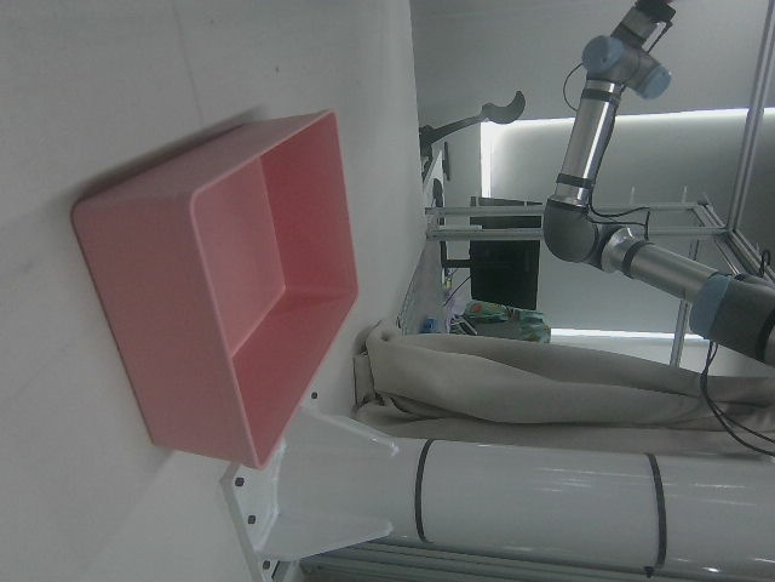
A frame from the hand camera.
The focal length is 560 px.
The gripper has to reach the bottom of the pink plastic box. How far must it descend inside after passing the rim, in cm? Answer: 9.9
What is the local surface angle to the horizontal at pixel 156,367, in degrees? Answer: 85
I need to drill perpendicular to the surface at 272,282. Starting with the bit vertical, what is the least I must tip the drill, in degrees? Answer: 1
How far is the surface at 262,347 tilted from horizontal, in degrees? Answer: 90
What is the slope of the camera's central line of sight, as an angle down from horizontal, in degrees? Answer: 13
